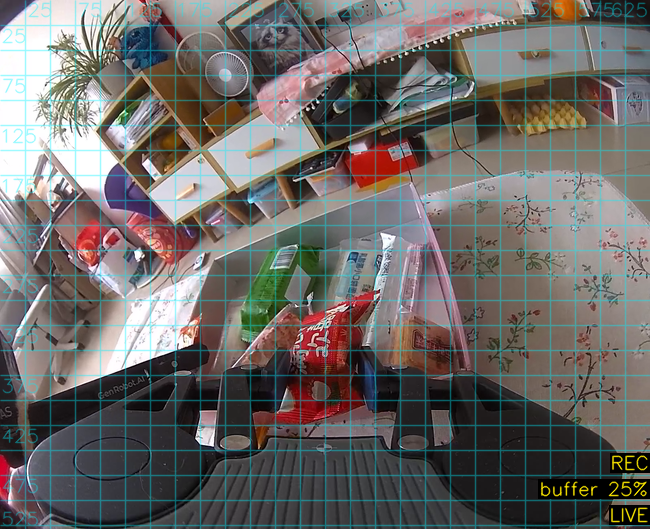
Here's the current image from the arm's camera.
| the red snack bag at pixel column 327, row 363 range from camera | 4.8 inches |
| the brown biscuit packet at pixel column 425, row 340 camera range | 6.9 inches |
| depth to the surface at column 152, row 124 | 35.9 inches |
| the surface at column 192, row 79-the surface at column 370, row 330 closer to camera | the surface at column 370, row 330 |
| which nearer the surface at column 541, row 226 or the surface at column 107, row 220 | the surface at column 541, row 226 |
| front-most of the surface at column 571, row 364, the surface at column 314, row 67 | the surface at column 571, row 364 |
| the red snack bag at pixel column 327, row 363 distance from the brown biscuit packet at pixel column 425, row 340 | 3.2 inches |
